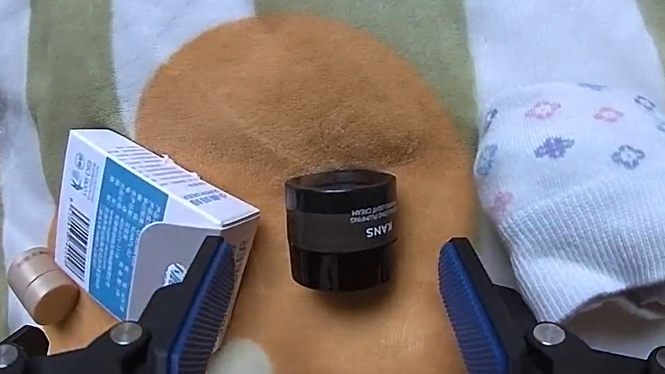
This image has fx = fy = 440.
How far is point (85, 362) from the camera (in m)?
0.069
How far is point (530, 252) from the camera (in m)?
0.096
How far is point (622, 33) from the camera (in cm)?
11.9
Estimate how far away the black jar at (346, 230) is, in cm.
12.9
